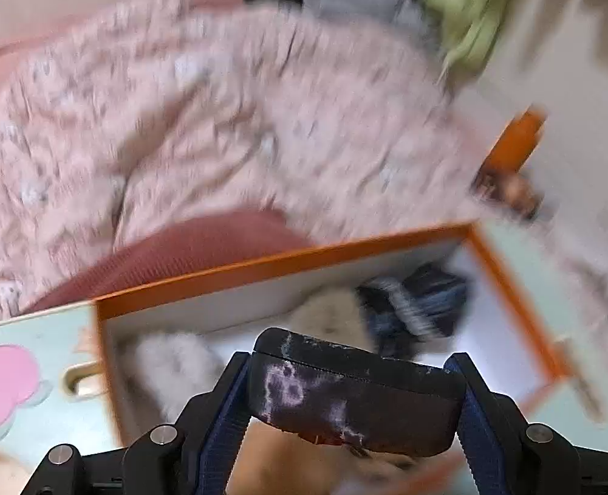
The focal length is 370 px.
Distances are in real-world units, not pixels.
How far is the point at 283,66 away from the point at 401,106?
29.2cm

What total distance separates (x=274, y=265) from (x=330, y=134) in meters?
0.538

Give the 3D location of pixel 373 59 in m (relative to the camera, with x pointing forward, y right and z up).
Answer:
(0.814, 0.158, 0.457)

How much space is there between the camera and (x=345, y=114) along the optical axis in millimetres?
705

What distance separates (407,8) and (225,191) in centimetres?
84.7

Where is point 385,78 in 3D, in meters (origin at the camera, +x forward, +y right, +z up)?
(0.801, 0.183, 0.399)

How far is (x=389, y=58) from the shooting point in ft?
2.767

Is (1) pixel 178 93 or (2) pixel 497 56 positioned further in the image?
(2) pixel 497 56

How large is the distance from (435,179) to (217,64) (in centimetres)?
42.8

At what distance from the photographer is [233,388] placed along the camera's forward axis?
0.092 m

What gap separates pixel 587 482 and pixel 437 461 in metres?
0.118

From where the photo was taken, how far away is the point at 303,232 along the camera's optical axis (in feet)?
1.510

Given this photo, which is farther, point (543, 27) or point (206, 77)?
point (543, 27)

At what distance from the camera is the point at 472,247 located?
0.247 m

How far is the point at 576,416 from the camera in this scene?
0.236 metres

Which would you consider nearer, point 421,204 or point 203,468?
point 203,468

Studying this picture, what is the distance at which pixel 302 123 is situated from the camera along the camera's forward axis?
696 millimetres

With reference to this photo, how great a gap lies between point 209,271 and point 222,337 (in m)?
0.060

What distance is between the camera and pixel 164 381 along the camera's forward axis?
0.573ft

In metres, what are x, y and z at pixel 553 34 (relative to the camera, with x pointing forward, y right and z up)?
(0.608, 0.550, 0.504)

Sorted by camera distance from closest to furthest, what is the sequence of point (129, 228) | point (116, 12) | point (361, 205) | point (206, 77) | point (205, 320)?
1. point (205, 320)
2. point (129, 228)
3. point (206, 77)
4. point (361, 205)
5. point (116, 12)

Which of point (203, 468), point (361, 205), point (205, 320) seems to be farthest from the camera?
point (361, 205)

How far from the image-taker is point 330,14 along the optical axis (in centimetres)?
94.9
